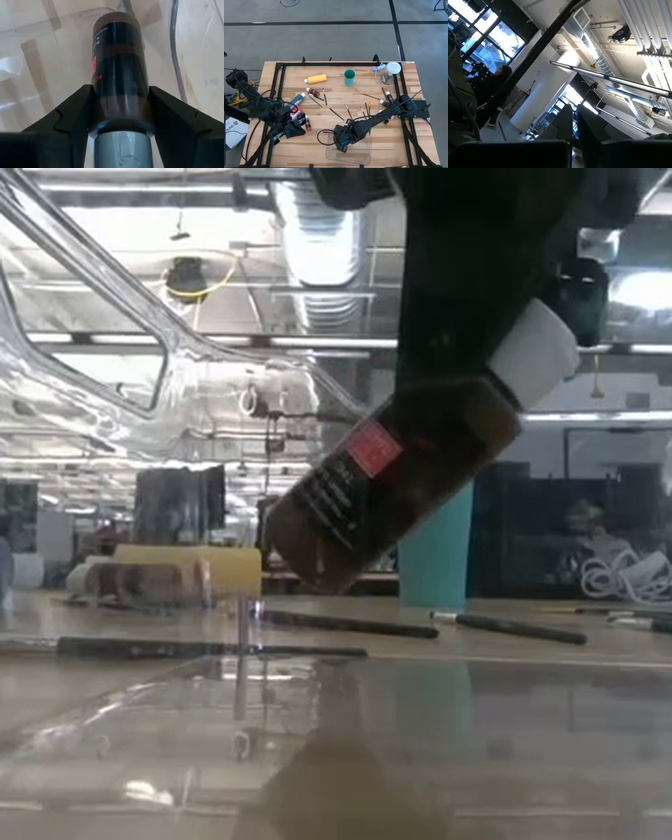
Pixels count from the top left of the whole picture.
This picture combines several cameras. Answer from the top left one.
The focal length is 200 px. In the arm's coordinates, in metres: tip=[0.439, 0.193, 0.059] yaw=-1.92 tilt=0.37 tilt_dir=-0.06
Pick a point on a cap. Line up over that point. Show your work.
Cap: pixel (124, 150)
Where the gripper would land: (120, 93)
Offset right in the image ≈ 0.001 m
Offset up in the image ≈ -0.015 m
Image right, in the arm's axes = (cos(yaw), sin(yaw)) = (cos(-1.92), sin(-1.92)) = (-0.342, -0.940)
Image up, in the arm's axes = (-sin(yaw), cos(yaw)) = (0.940, -0.342)
Move = offset right · image right + offset up · image up = 0.001 · (-0.342, -0.940) + (-0.015) · (0.940, -0.342) = (-0.014, 0.004) m
New position = tip + move = (0.439, 0.193) + (-0.014, 0.004) = (0.425, 0.197) m
Distance to move = √((-0.014)² + 0.004²) = 0.015 m
Already lined up (within 0.02 m)? 0.015 < 0.02, so yes
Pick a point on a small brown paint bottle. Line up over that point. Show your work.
Small brown paint bottle: pixel (116, 65)
Where the gripper would land: (120, 93)
Offset right in the image ≈ -0.003 m
Offset up in the image ≈ 0.016 m
Image right, in the arm's axes = (cos(yaw), sin(yaw)) = (cos(-1.92), sin(-1.92)) = (-0.342, -0.940)
Image up, in the arm's axes = (-sin(yaw), cos(yaw)) = (0.940, -0.342)
Move = offset right · image right + offset up · image up = -0.003 · (-0.342, -0.940) + 0.016 · (0.940, -0.342) = (0.016, -0.003) m
New position = tip + move = (0.439, 0.193) + (0.016, -0.003) = (0.455, 0.190) m
Distance to move = √(0.016² + (-0.003)²) = 0.016 m
Already lined up (within 0.02 m)? 0.016 < 0.02, so yes
